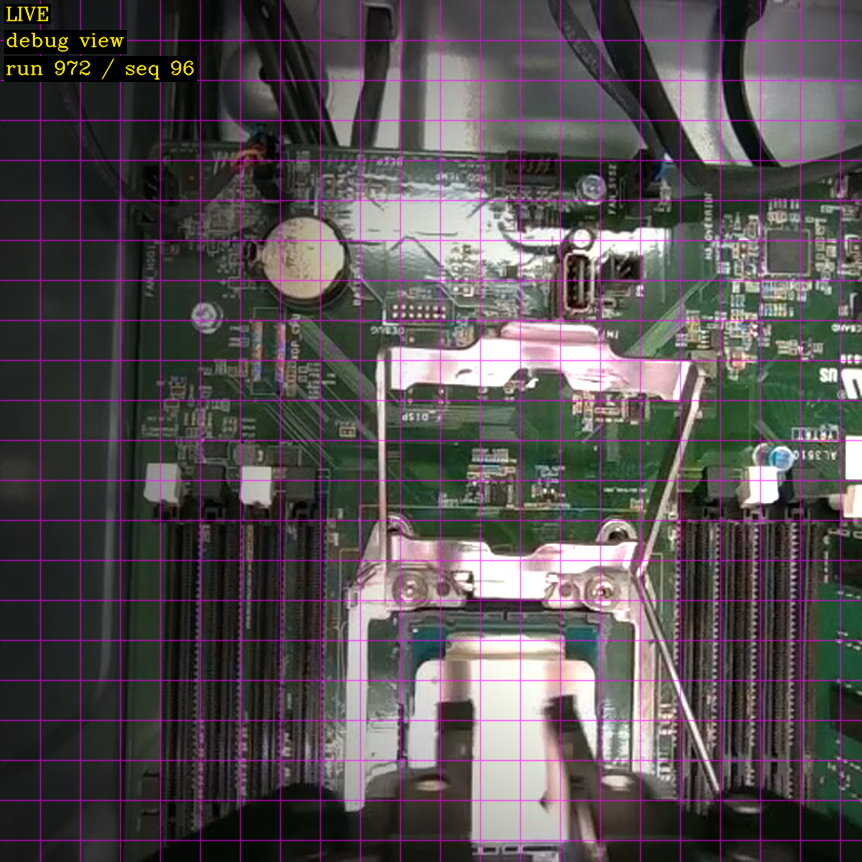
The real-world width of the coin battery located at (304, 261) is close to two centimetres.
